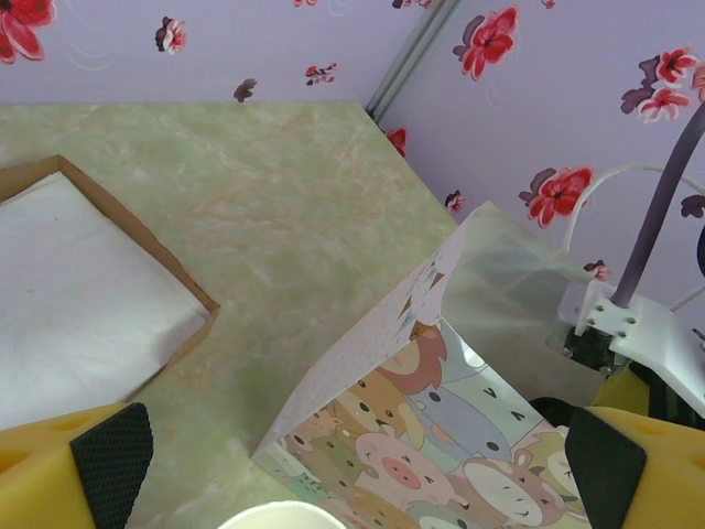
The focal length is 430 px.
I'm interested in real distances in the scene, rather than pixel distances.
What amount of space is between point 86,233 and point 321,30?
1.457ft

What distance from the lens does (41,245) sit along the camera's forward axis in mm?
361

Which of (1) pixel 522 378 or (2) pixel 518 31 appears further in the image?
(2) pixel 518 31

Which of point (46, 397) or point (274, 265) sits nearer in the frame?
point (46, 397)

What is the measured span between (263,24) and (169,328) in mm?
419

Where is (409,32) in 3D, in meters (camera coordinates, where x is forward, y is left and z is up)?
(0.753, -0.099, 0.405)

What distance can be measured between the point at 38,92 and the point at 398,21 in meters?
0.532

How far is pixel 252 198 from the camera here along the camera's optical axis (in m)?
0.551

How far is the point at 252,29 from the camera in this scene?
22.03 inches

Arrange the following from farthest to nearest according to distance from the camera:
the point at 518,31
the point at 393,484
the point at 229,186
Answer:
the point at 518,31 > the point at 229,186 > the point at 393,484

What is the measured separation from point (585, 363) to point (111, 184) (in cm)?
46.9

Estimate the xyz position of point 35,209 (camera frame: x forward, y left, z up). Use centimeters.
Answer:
(37.5, 27.7, 4.7)

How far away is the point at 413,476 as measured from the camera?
0.857ft

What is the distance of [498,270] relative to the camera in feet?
0.966

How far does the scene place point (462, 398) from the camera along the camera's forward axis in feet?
0.667

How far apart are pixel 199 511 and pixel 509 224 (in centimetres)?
31.3

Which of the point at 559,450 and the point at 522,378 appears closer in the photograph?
the point at 559,450

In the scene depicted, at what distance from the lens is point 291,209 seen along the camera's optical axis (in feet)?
1.879

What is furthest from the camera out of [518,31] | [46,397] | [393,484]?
[518,31]

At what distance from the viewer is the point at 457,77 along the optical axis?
757 millimetres

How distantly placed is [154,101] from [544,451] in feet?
1.916

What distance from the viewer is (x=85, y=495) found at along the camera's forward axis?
0.244ft

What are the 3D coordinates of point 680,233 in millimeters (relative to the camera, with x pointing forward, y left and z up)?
(603, -461, 44)
